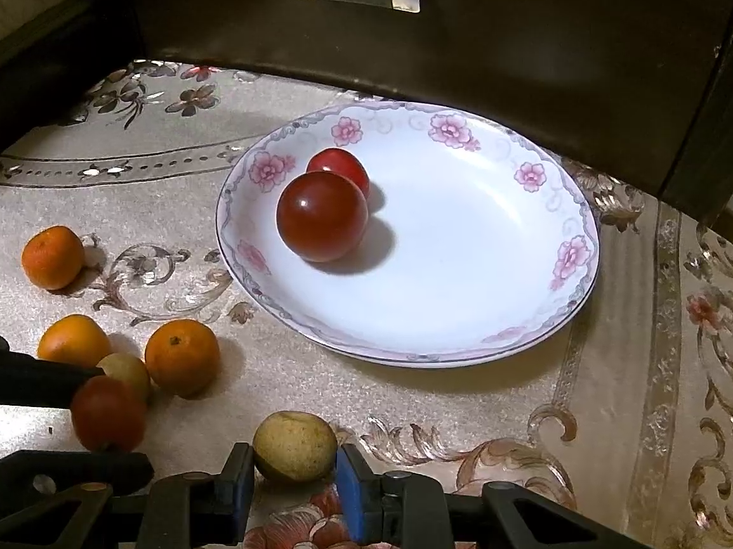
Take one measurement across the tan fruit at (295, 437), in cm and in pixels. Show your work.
True size ≈ 2.3 cm
Endpoints: (295, 411), (295, 484)
Apparent size = 484 - 411 = 73 px
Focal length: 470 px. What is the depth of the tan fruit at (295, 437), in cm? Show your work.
Depth = focal length * true size / apparent size = 470 * 2.3 / 73 = 14.8 cm
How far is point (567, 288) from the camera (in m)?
0.175
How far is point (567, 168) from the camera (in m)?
0.250
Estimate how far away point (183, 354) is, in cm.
18.3
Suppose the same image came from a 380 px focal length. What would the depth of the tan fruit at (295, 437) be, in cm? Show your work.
Depth = focal length * true size / apparent size = 380 * 2.3 / 73 = 12.0 cm
